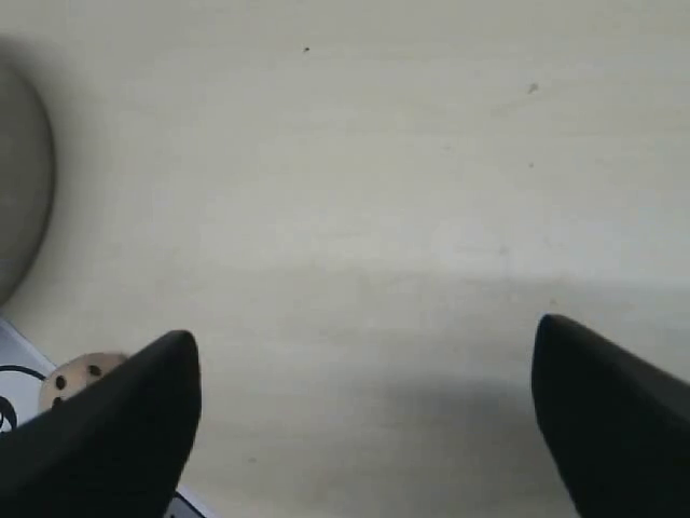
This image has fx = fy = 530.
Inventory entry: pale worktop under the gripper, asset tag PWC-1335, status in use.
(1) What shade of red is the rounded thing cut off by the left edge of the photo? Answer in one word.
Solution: Grey
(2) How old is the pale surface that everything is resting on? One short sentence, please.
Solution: I can't tell its age from the photo.
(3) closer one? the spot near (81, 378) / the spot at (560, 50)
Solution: the spot at (560, 50)
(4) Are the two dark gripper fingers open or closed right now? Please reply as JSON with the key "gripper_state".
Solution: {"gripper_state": "open"}
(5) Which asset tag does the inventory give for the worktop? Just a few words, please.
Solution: Asset tag PWC-1335
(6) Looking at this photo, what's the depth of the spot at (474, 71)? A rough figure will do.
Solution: 0.20 metres
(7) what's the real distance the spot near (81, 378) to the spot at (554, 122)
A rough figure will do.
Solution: 0.21 metres
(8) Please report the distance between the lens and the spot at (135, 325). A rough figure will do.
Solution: 0.24 metres
